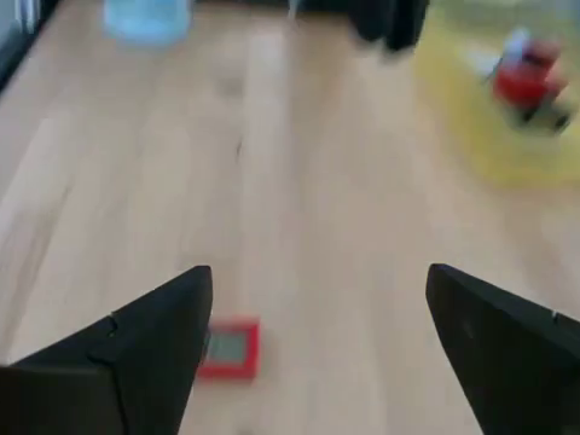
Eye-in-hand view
**Question:** What distance lies between the small red-framed digital clock near (230,363) and the tips of the gripper?
**Answer:** 170 millimetres

